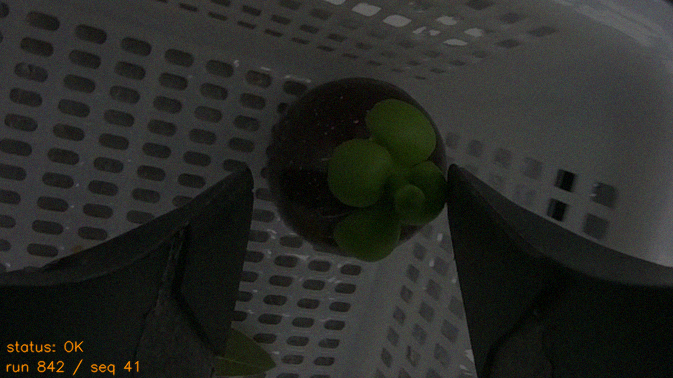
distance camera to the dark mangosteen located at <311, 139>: 0.144 m
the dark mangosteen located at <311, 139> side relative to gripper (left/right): Left
